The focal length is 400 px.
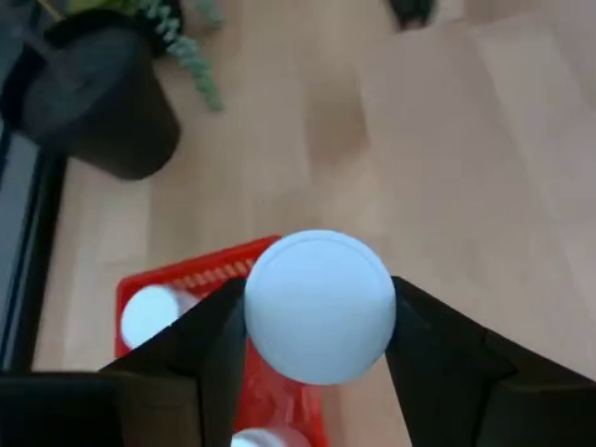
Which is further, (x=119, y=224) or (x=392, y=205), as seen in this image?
(x=119, y=224)

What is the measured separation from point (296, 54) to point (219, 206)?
0.158 m

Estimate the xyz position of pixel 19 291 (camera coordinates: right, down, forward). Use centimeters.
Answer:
(-22.8, 5.5, 30.8)

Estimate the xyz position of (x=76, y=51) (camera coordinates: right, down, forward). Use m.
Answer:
(-0.175, -0.135, 0.302)

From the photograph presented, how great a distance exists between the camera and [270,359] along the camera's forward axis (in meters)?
0.092

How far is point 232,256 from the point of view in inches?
9.28

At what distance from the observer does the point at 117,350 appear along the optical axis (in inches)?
8.89

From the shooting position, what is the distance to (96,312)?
0.301 metres

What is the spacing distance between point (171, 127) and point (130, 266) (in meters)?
0.123

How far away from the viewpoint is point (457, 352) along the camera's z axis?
6.9 centimetres

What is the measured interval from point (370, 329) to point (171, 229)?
0.838 ft

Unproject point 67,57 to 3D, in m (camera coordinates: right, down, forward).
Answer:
(-0.167, -0.120, 0.277)

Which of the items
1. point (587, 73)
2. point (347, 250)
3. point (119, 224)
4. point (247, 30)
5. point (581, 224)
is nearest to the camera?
point (347, 250)

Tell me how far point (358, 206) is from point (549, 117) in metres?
0.139

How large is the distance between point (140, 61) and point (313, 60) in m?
0.147

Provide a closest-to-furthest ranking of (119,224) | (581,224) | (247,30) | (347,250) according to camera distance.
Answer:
(347,250)
(581,224)
(119,224)
(247,30)

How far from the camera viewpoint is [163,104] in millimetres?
320

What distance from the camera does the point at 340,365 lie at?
9.1cm

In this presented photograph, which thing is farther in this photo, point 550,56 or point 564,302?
point 550,56

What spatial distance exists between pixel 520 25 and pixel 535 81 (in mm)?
54

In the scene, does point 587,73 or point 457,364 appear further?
point 587,73

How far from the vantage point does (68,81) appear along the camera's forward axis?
10.84 inches

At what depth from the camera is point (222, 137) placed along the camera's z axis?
1.125ft
